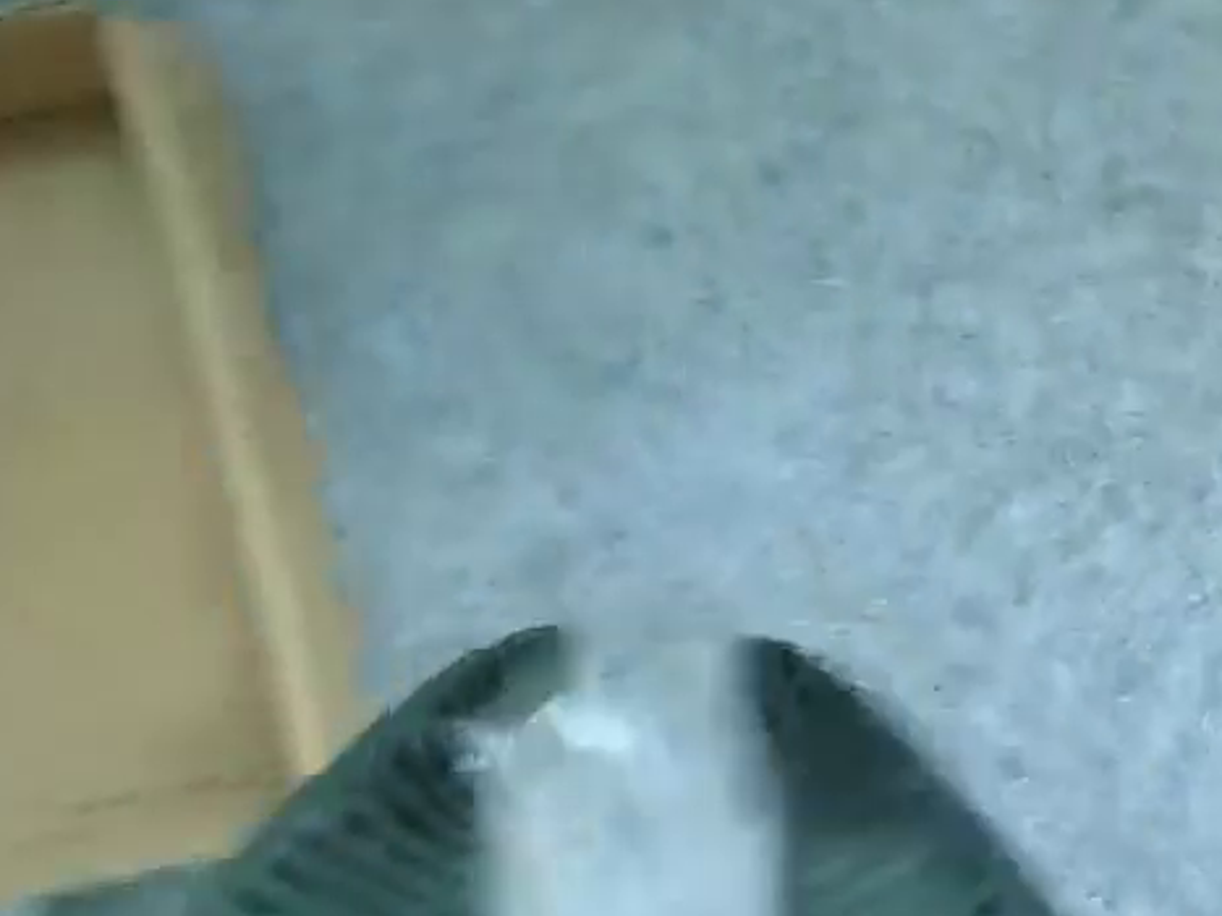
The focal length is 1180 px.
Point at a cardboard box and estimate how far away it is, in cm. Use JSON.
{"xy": [98, 629], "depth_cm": 25.1}
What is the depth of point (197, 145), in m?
0.219
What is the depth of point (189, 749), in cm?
25.3
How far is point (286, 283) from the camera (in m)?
0.252
